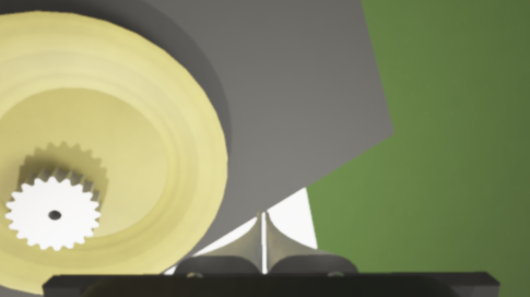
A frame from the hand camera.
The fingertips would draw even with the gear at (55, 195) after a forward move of 7.0 cm.
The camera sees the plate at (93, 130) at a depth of 22.5 cm.
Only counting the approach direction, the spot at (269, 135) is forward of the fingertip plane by 13.9 cm.
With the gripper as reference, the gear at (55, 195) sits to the left.
